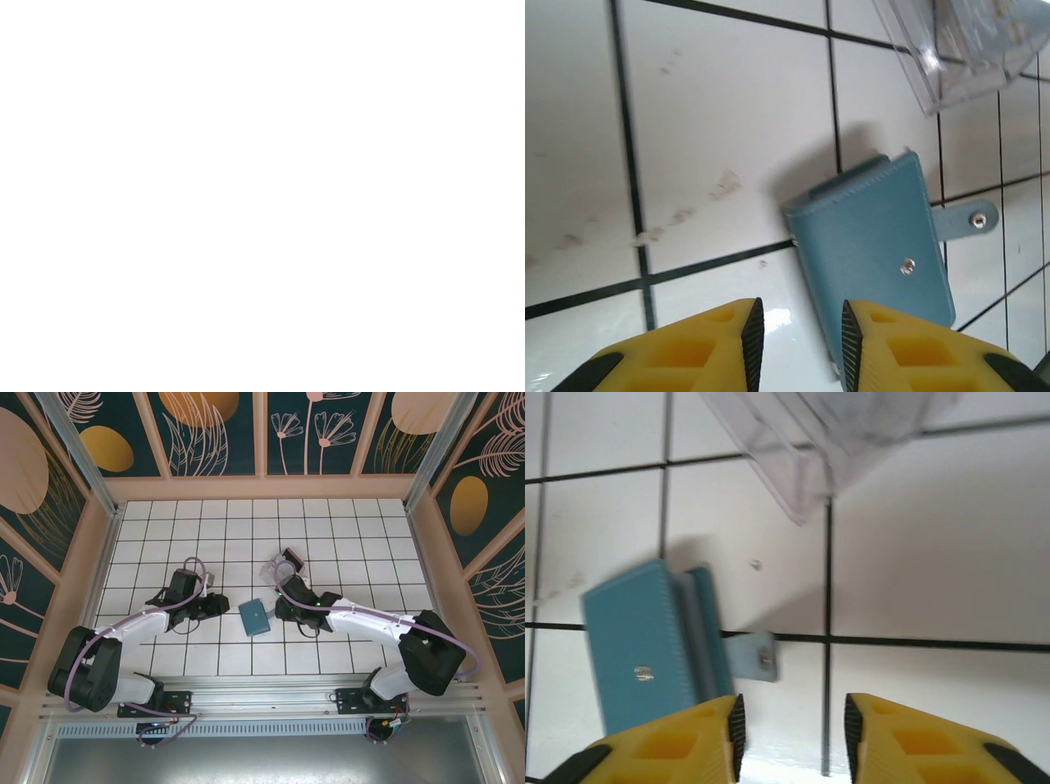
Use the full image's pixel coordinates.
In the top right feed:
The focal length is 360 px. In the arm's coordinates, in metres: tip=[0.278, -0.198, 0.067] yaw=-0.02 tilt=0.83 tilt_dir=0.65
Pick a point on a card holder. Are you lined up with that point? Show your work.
Card holder: pixel (880, 246)
Where the gripper would land if it went straight down: (706, 276)
Gap right in the picture ≈ 0.075 m
Gap up in the picture ≈ 0.006 m
Picture right, in the arm's axes = (cos(yaw), sin(yaw)) = (cos(-0.02), sin(-0.02)) = (1.000, -0.020)
Picture up, in the arm's axes = (-sin(yaw), cos(yaw)) = (0.020, 1.000)
Move = gap right × picture right + gap up × picture up = 0.075 × (1.000, -0.020) + 0.006 × (0.020, 1.000) = (0.075, 0.005) m
Target = tip + move = (0.278, -0.198) + (0.075, 0.005) = (0.353, -0.193) m
Distance to move = √(0.075² + 0.005²) = 0.075 m
Lined up (within 0.02 m)? 0.075 ≥ 0.02, so no
